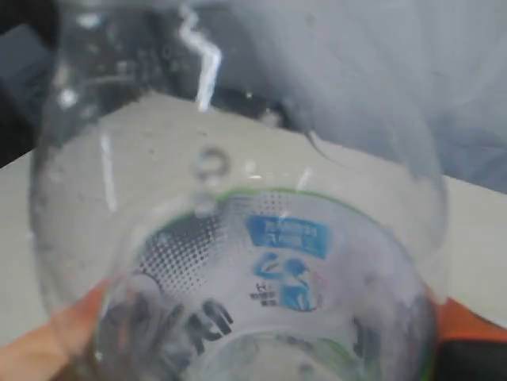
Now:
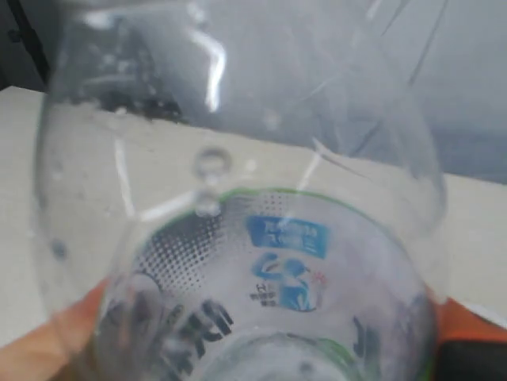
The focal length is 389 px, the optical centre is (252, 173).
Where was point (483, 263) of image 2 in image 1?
out of view
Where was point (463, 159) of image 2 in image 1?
out of view
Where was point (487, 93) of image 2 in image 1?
out of view
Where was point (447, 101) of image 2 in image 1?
out of view
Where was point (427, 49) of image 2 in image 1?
out of view
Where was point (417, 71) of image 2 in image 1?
out of view
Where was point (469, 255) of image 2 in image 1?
out of view
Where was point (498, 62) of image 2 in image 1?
out of view
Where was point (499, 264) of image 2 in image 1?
out of view
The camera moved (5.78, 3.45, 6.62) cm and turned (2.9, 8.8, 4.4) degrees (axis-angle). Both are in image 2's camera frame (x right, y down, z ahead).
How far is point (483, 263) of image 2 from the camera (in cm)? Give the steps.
Match in image 1: out of view, so can't triangulate
Depth by eye ≈ 29.5 cm
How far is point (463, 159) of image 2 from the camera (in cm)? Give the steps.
Match in image 1: out of view, so can't triangulate
Depth by eye ≈ 42.4 cm
